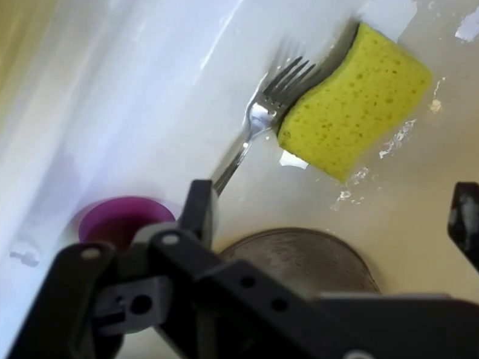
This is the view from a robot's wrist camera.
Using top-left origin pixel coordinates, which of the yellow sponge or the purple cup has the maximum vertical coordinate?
the purple cup
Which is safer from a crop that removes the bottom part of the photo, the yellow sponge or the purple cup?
the yellow sponge
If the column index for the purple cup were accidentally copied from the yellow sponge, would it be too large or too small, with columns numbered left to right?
too large
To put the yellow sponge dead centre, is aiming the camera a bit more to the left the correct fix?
no
